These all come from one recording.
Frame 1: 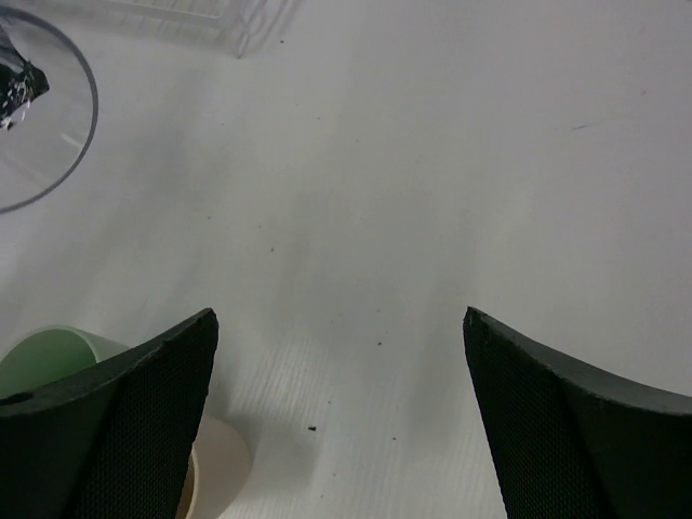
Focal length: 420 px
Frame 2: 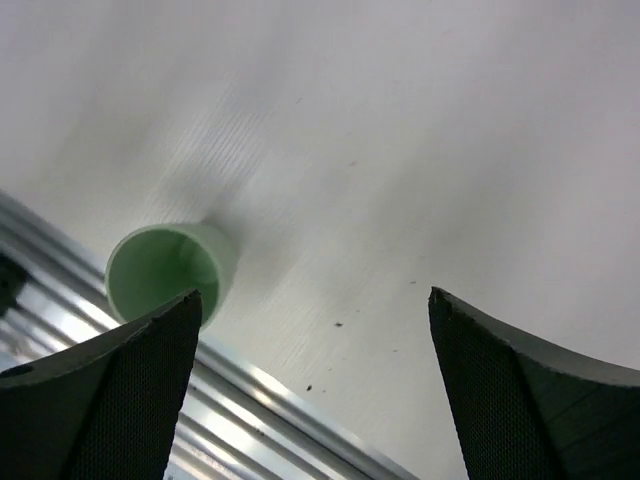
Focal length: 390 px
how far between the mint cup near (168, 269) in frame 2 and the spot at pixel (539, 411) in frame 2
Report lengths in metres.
0.297 metres

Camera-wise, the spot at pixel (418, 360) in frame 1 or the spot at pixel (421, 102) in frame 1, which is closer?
The spot at pixel (418, 360) in frame 1

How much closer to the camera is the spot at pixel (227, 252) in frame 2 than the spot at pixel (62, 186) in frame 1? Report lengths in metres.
0.118 metres

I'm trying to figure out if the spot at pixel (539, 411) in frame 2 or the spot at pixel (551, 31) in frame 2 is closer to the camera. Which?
The spot at pixel (539, 411) in frame 2

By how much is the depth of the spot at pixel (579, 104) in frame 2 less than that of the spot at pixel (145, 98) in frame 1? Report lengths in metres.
0.110 metres

